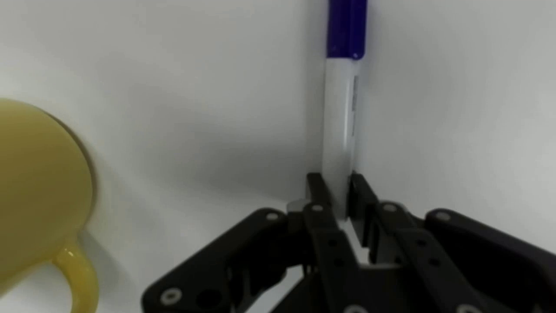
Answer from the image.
What's the z-distance of the spot at pixel [464, 108] from the camera?
A) 83 mm
B) 160 mm
C) 604 mm
D) 311 mm
Answer:
B)
Work out how far the spot at pixel [461, 69] is from the spot at pixel [230, 178].
A) 128 mm
B) 40 mm
C) 72 mm
D) 22 mm
Answer:
A)
Report the depth value at the spot at pixel [295, 16].
A) 102 mm
B) 151 mm
C) 222 mm
Answer:
B)
How far is the spot at pixel [312, 275] from where the picture was taken?
A) 92 mm
B) 188 mm
Answer:
A)
Kindly provide the distance between the spot at pixel [141, 171] and the spot at pixel [295, 16].
A) 113 mm
B) 228 mm
C) 459 mm
D) 56 mm
Answer:
A)
